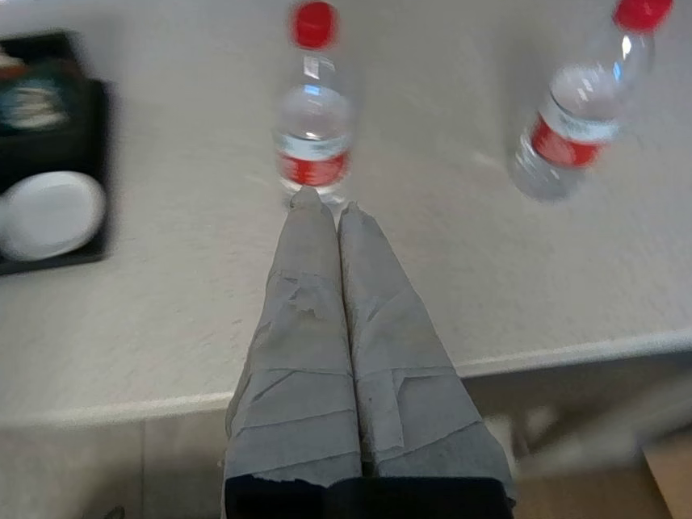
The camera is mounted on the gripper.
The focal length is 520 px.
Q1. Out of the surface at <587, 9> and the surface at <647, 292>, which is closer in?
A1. The surface at <647, 292>

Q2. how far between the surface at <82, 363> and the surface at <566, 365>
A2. 42.4cm

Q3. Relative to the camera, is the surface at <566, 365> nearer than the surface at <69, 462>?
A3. Yes

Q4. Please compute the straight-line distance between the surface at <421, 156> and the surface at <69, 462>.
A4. 106.4cm

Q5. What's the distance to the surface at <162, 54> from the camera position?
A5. 62.6cm

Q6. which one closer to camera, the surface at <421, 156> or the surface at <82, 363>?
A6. The surface at <82, 363>

